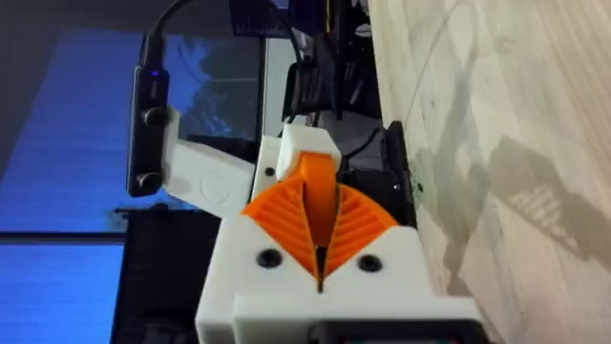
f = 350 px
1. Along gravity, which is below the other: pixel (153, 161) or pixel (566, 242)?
pixel (566, 242)
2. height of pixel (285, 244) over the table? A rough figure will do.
178 millimeters
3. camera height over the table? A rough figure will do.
185 millimeters
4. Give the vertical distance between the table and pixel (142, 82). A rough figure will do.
295 millimeters
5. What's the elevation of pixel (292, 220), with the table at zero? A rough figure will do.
176 millimeters
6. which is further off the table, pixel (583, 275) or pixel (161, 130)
pixel (161, 130)
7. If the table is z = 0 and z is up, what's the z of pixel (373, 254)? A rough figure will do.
155 millimeters
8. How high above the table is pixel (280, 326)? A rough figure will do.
181 millimeters
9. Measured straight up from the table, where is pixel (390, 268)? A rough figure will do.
152 millimeters
